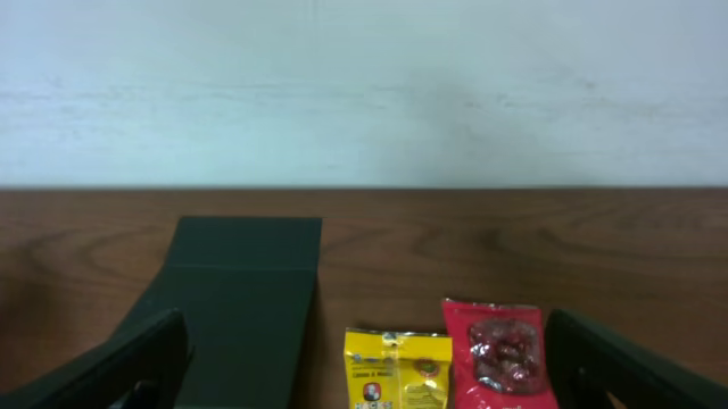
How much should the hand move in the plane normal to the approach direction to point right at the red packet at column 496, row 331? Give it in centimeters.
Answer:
14.2 cm right, 21.5 cm down
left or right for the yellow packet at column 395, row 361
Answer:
right
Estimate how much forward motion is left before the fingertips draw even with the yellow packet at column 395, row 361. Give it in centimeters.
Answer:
~20.6 cm
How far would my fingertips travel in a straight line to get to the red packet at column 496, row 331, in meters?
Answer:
~0.343 m
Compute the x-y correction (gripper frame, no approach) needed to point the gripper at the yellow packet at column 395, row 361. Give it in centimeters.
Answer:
3.4 cm right, 23.6 cm down
